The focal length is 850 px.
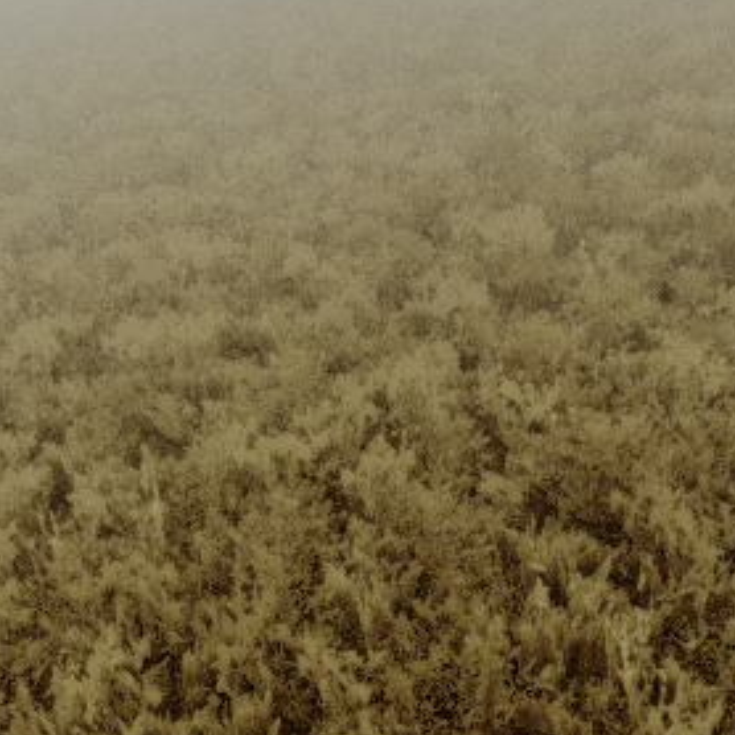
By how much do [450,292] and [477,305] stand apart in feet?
2.70

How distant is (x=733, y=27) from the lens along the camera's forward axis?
1638cm

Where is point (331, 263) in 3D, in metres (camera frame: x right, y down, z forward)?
(-0.39, -1.01, 8.45)

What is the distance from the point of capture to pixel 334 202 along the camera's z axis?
10255 mm

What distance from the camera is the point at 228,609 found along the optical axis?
14.8 ft

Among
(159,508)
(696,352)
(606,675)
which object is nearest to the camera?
(606,675)

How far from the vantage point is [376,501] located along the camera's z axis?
503cm

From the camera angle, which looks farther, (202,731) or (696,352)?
(696,352)

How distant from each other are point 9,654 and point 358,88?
531 inches

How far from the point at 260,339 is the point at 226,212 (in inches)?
135

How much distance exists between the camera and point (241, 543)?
4.74 meters

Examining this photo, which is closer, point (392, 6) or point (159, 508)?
point (159, 508)

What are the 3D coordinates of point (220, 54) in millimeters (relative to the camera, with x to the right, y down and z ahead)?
(-3402, -7006, 19411)

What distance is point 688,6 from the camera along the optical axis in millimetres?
18906

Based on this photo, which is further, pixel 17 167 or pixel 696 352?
pixel 17 167

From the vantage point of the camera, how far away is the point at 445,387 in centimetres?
622

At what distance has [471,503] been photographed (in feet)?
17.1

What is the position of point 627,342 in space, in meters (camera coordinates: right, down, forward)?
(1.89, -0.16, 6.49)

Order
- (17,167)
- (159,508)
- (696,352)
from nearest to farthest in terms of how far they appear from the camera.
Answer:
(159,508) → (696,352) → (17,167)

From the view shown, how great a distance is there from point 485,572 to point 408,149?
811 centimetres

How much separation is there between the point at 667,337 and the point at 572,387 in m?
0.97

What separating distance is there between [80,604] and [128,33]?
942 inches

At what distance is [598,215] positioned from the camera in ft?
29.1
